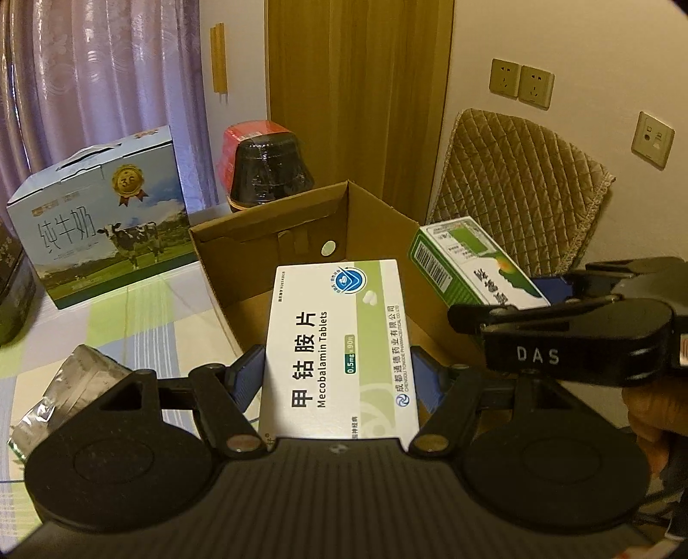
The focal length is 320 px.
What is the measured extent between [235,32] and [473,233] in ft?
2.497

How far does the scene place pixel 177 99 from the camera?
1040mm

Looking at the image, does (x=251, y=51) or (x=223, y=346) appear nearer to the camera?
(x=223, y=346)

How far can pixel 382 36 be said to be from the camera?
1.863ft

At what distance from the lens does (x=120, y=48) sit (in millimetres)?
785

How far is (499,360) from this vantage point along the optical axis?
12.3 centimetres

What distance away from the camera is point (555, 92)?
1.620 feet

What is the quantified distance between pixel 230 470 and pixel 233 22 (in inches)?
34.84

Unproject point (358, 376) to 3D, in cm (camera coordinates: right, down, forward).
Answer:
(0.9, 4.6, 13.7)

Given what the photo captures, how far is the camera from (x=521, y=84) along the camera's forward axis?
1.824 feet

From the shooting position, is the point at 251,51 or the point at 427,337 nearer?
the point at 427,337

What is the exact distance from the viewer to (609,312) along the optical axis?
3.77 inches

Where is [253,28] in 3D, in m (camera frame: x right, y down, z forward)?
(-0.176, -0.507, 0.505)

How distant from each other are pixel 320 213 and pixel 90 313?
38.0cm

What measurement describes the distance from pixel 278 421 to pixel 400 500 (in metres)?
0.093

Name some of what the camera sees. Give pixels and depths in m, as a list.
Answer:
- milk carton (99, 215): 0.347 m
- white tablet box (340, 348): 0.146 m
- worktop (142, 318): 0.383 m

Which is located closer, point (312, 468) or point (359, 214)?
point (312, 468)

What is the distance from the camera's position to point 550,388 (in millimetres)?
75
